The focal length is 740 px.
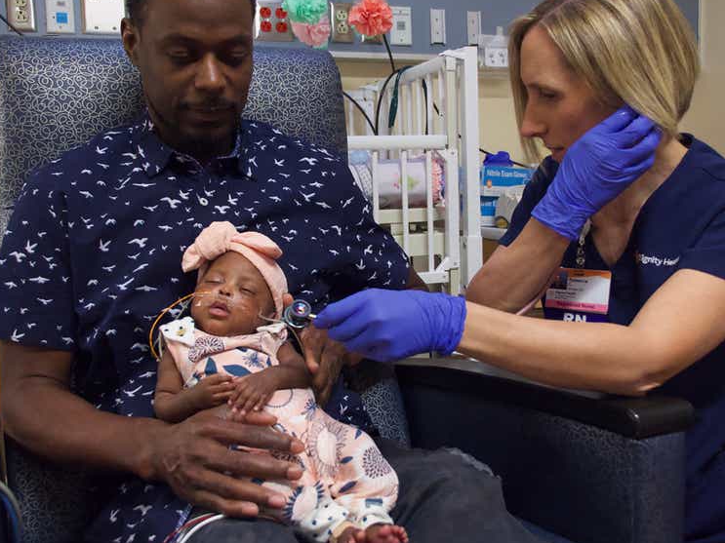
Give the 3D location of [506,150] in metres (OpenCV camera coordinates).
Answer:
(0.54, -0.45, 2.75)

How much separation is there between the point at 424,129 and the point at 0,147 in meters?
1.20

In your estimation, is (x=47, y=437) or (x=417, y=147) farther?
(x=417, y=147)

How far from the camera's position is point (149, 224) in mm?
1149

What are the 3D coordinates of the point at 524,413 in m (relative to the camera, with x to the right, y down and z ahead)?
(0.24, 0.21, 1.07)

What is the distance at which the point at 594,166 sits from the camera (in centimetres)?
107

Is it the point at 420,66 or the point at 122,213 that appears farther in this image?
the point at 420,66

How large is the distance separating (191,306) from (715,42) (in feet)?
8.30

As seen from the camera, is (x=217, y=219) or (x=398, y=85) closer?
(x=217, y=219)

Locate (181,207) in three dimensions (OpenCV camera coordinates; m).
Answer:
(-0.29, -0.10, 1.18)

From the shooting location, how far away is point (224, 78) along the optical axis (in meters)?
1.15

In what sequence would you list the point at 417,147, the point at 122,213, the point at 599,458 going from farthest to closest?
the point at 417,147
the point at 122,213
the point at 599,458

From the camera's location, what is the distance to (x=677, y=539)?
3.01ft

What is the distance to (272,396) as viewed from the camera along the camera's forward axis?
101 cm

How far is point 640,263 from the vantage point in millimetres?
1118

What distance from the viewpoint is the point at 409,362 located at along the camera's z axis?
4.27 feet

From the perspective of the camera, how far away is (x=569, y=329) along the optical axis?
0.99m

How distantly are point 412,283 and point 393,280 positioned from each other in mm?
71

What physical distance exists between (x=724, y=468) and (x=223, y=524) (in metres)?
0.69

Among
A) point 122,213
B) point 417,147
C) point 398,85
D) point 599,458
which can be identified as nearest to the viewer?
point 599,458

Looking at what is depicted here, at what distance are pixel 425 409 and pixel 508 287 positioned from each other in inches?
10.1

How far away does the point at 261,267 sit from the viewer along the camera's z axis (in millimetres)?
1072

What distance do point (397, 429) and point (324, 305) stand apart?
25 cm
